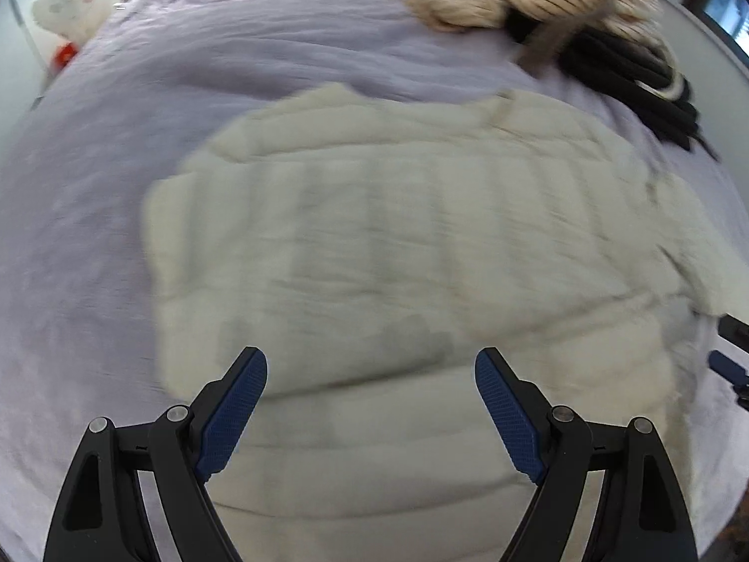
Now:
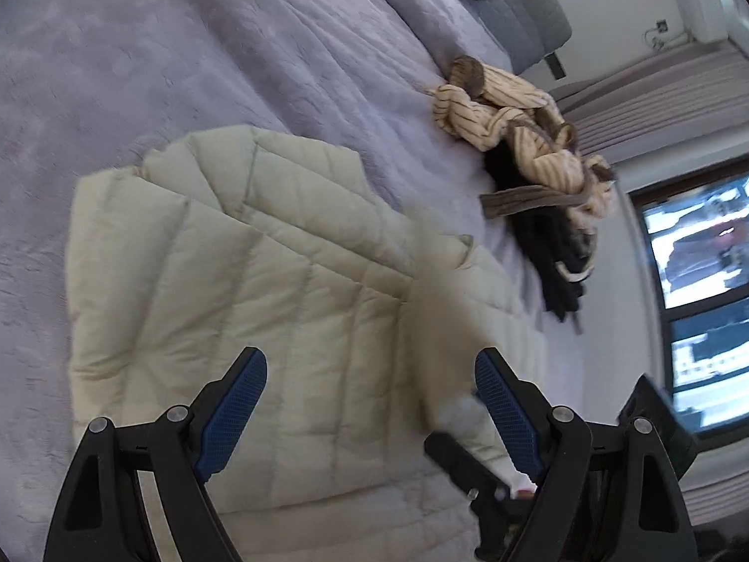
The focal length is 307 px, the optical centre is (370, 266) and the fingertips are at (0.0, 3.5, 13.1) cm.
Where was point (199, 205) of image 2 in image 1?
[218, 169]
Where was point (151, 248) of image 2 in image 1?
[190, 204]
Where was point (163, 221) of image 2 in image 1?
[194, 187]
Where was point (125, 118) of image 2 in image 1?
[165, 162]
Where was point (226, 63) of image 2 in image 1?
[227, 96]
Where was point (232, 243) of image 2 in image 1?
[249, 177]
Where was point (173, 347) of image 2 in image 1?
[225, 257]
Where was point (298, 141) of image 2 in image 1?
[286, 101]
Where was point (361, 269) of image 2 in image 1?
[380, 151]
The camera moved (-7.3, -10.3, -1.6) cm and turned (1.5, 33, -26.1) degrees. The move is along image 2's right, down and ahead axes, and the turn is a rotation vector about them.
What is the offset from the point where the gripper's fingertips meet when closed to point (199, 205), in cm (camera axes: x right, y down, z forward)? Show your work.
Match in image 1: (218, 169)
Lens distortion: too large to triangulate
Depth by eye ~ 13.9 cm
Right of the camera ~ -8.8 cm
Down from the camera ~ -3.2 cm
From the fingertips = (right, down, depth) - fingertips = (-8.8, -3.2, 13.9) - (0.0, 3.5, 13.1) = (-8.8, -6.7, 0.8) cm
Between the fingers? no
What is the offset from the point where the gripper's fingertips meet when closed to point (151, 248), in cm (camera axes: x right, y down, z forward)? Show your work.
Match in image 1: (190, 204)
Lens distortion: too large to triangulate
Depth by eye ~ 12.1 cm
Right of the camera ~ -10.6 cm
Down from the camera ~ -0.9 cm
From the fingertips = (right, down, depth) - fingertips = (-10.6, -0.9, 12.1) - (0.0, 3.5, 13.1) = (-10.6, -4.4, -1.0) cm
Between the fingers? no
